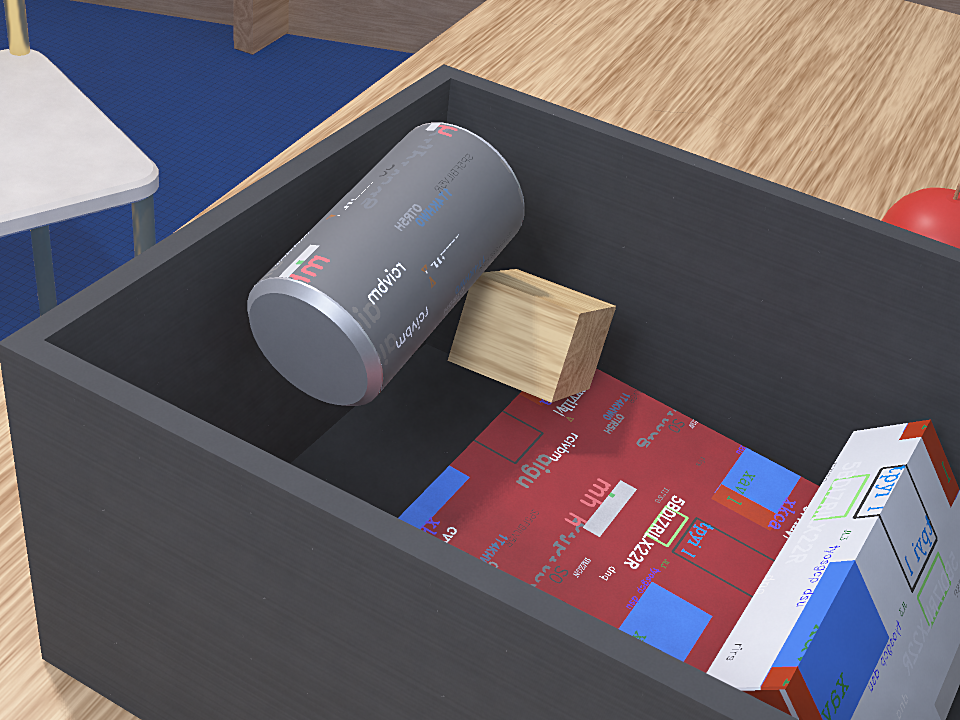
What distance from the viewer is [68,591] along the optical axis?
1.811ft

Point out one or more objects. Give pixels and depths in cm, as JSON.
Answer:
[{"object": "block", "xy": [531, 334], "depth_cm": 61.3}]

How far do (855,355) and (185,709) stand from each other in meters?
0.341

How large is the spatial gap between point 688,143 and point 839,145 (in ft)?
0.394

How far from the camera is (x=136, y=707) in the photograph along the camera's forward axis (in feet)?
1.871

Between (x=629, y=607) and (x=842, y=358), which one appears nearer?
(x=629, y=607)

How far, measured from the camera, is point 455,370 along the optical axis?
776mm

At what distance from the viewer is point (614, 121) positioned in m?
1.045

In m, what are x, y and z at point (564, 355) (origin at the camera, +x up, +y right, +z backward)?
(0.002, 0.037, -0.608)

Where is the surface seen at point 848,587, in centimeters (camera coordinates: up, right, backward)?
(-8.9, 14.4, -53.9)

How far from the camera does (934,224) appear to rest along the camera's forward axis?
0.839 meters

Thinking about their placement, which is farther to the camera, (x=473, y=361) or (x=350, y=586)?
(x=473, y=361)

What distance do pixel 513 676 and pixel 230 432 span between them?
249 mm

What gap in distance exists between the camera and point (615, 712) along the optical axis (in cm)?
41.4

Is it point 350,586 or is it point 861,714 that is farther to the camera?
point 861,714

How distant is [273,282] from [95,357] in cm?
7.3

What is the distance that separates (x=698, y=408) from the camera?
714 millimetres

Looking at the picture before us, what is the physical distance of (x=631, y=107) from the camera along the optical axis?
1.067 meters
